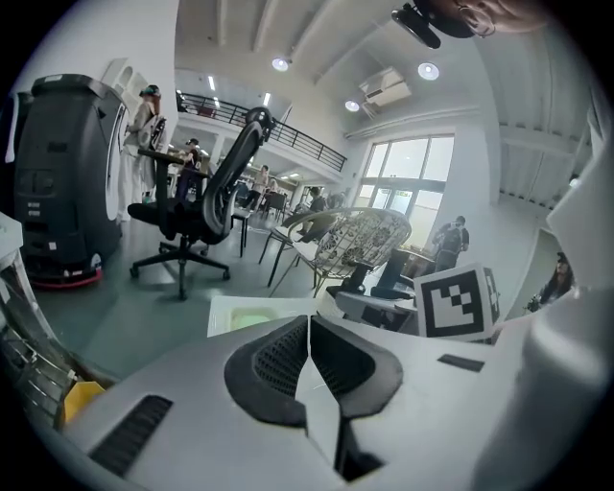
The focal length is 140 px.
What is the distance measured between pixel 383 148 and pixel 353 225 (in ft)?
20.771

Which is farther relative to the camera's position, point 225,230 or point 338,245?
point 225,230

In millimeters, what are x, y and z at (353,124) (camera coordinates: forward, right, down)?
(5025, 1979, -5207)

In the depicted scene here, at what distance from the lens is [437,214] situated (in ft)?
8.943

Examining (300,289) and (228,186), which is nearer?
(228,186)

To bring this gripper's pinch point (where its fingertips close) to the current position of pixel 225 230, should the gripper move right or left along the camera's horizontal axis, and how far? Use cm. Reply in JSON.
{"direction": "left", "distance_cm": 48.5}

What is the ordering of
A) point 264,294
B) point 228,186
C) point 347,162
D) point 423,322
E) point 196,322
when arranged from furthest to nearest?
1. point 347,162
2. point 264,294
3. point 228,186
4. point 196,322
5. point 423,322

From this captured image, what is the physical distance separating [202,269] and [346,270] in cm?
103.4

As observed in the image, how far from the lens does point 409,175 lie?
12.347 feet

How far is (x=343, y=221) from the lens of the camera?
1.364ft

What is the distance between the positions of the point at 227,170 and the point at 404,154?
5.660 metres

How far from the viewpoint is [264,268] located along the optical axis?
4.333ft

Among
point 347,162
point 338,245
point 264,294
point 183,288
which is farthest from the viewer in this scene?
point 347,162

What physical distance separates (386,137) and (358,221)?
6149 millimetres

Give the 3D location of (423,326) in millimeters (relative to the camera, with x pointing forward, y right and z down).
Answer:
(100, 105, 75)

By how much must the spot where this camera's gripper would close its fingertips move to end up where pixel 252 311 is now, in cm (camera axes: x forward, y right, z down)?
(9.8, -9.4, 5.2)

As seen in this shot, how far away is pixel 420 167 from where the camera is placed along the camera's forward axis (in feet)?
11.279

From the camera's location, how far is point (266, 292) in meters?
1.009

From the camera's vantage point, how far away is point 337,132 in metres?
5.121

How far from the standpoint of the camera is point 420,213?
132.96 inches

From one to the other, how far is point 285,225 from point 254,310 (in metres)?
1.191

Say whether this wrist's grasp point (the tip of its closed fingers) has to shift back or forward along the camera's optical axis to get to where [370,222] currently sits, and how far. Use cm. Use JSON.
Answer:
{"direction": "forward", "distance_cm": 30.3}

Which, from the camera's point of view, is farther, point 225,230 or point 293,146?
point 293,146

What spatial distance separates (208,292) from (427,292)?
1017 millimetres

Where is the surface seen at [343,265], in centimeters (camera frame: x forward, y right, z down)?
(51.9, 13.3, 7.5)

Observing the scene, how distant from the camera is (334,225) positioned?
439 mm

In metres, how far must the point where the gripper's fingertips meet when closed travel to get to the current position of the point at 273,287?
1.071
